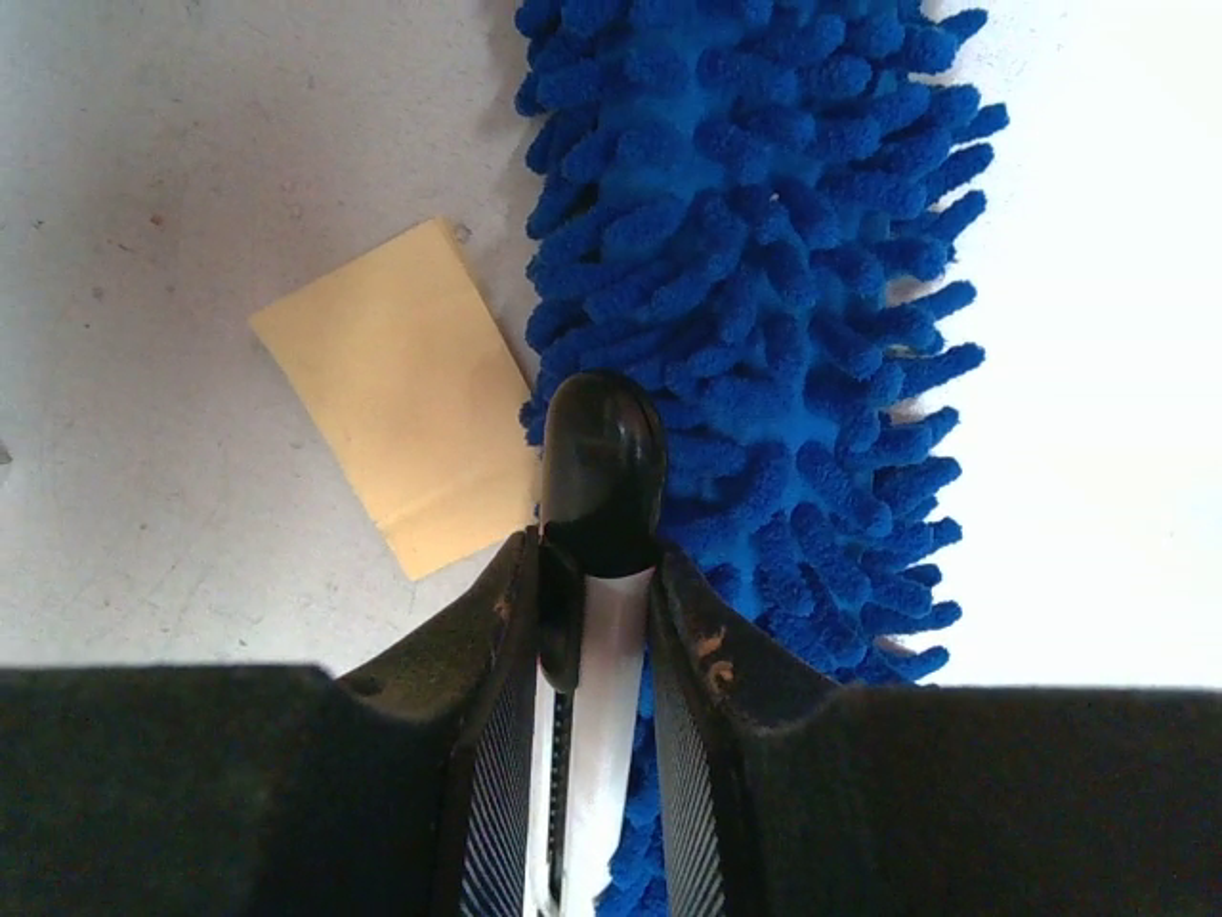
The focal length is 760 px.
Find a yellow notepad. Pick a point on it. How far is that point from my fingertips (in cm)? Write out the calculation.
Where the fingertips would meet: at (600, 555), depth ≈ 14.9 cm
Yellow notepad: at (392, 352), depth ≈ 17.8 cm
Ahead = object depth - fingertip depth = 17.8 - 14.9 = 2.9 cm
Right of the fingertips ≈ -4.9 cm
Down from the fingertips ≈ -4.4 cm
Distance = √(ahead² + right² + down²) = √(2.9² + (-4.9)² + (-4.4)²) = 7.2 cm
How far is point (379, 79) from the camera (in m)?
0.174
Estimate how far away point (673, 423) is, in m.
0.145
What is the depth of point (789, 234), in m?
0.138
